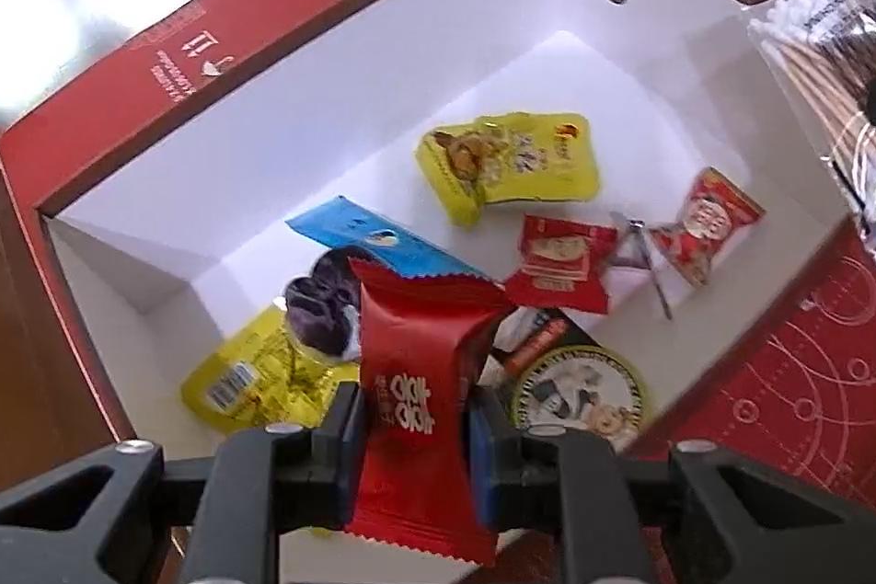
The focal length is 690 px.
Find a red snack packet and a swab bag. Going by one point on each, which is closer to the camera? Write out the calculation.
Red snack packet: pixel (419, 374), depth ≈ 14.6 cm
Swab bag: pixel (823, 81), depth ≈ 19.4 cm
Depths: 14.6 < 19.4
Closer to the camera: red snack packet
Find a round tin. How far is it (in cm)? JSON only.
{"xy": [580, 393], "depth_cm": 32.2}
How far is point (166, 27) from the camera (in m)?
0.538
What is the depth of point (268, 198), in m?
0.390
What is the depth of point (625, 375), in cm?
32.4
